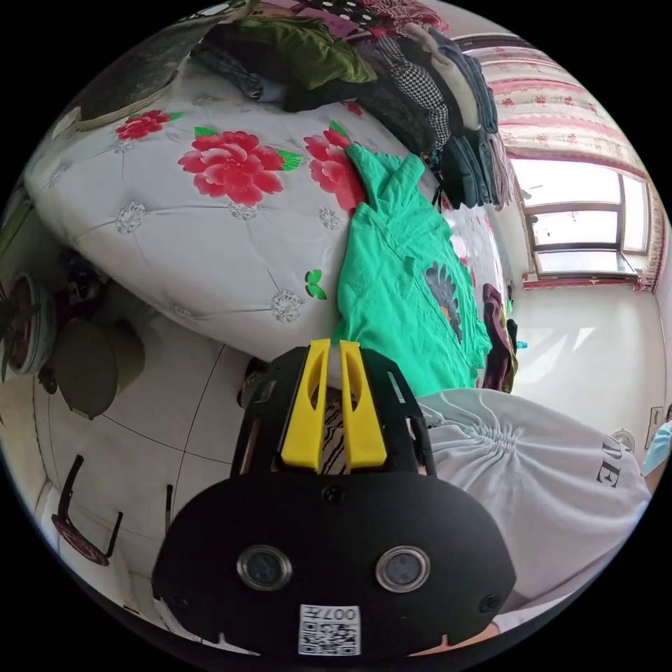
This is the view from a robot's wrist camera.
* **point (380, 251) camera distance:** 30.0 cm
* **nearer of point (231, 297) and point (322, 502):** Point (322, 502)
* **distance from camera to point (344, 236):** 26.4 cm
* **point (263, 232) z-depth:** 19.1 cm
